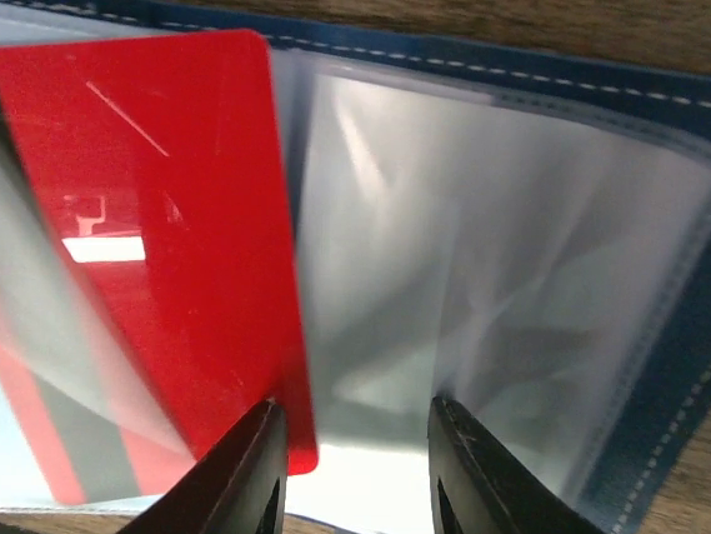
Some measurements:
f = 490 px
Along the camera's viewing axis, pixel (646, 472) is 9.7 cm out.
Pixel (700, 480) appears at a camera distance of 9.6 cm.
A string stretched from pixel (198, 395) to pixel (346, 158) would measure 5.3 cm.
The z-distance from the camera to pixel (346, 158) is 8.0 cm.
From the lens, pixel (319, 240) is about 8.6 cm away.
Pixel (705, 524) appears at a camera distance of 9.9 cm.
